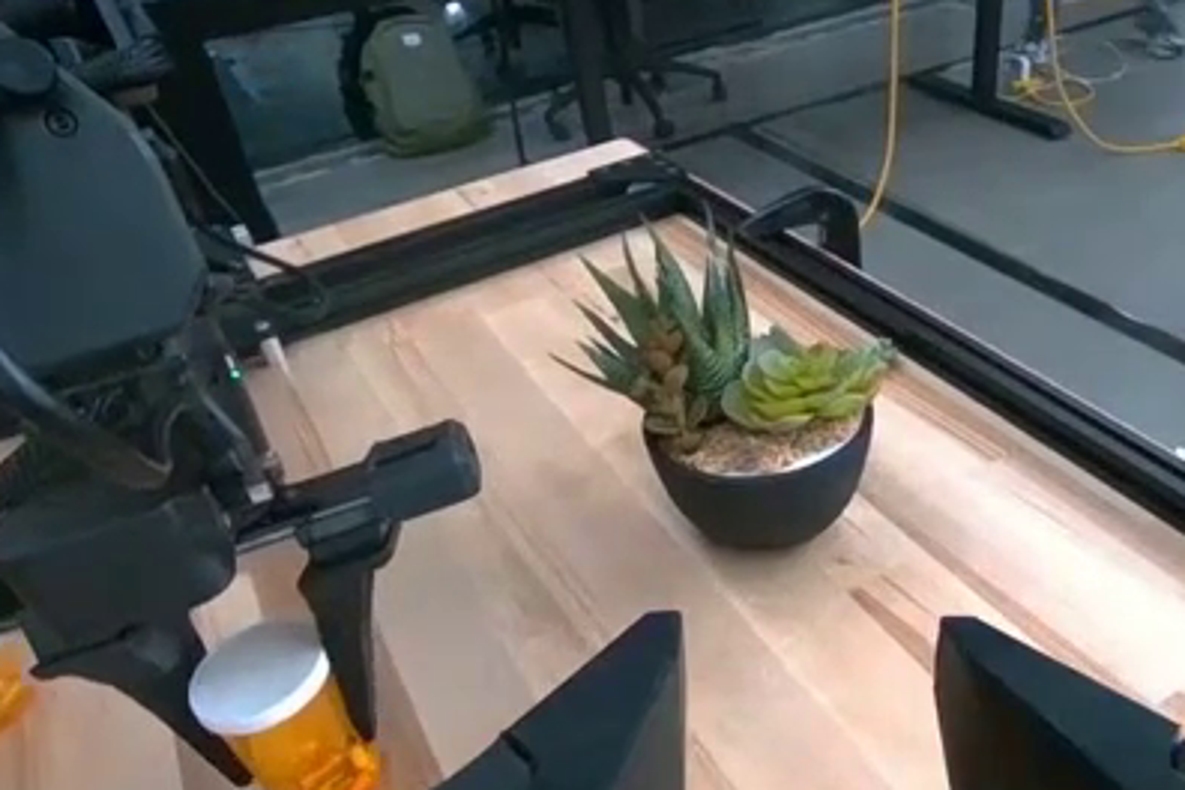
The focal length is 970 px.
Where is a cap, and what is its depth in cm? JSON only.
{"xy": [258, 677], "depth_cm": 32.6}
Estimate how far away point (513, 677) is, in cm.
40.0
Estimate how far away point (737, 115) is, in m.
3.462
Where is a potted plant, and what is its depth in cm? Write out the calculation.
Position in the image: (758, 417)
Edge pixels: (621, 326), (856, 480)
Span in the image = √((856 − 621)² + (480 − 326)²) = 281 px
Physical span ≈ 12.2 cm
Depth = focal length × physical span ÷ span in the image = 970 × 12.2 ÷ 281 = 42.1 cm
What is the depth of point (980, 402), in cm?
51.8
